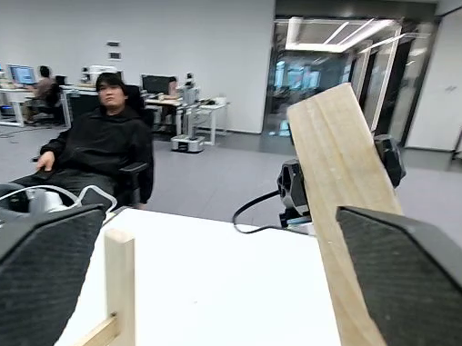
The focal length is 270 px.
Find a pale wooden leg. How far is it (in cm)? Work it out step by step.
Pixel: (119, 242)
Edges: (107, 311), (133, 310)
Span in pixels = √((133 − 107)² + (311 − 310)²) = 26 px
Actual span ≈ 2.8 cm
Distance = focal length × actual span ÷ span in pixels = 270 × 2.8 ÷ 26 = 29.1 cm
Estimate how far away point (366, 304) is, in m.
0.079
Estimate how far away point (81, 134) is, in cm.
166.6
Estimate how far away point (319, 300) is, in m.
0.553
